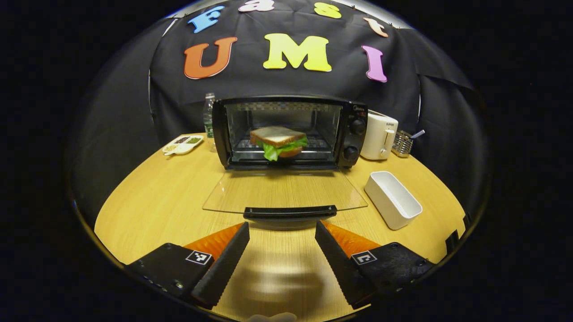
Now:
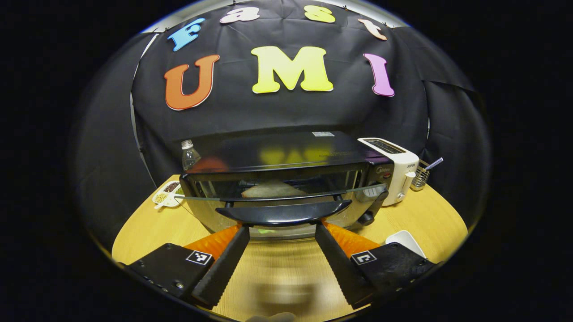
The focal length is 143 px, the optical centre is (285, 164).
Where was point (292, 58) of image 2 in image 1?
[298, 44]
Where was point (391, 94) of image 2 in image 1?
[384, 80]
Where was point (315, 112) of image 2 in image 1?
[314, 87]
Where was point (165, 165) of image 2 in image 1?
[174, 127]
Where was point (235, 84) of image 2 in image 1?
[248, 60]
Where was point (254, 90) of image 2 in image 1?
[264, 66]
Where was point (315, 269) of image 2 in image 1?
[307, 191]
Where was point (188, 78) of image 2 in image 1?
[207, 54]
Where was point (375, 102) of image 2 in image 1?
[369, 85]
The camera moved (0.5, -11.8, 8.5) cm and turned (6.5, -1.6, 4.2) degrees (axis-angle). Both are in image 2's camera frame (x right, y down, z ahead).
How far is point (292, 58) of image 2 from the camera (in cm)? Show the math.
In image 1: (298, 44)
Lens distortion: too large to triangulate
Depth by eye: about 43.4 cm
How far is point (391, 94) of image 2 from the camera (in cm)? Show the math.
In image 1: (384, 80)
Lens distortion: too large to triangulate
Depth by eye: about 48.2 cm
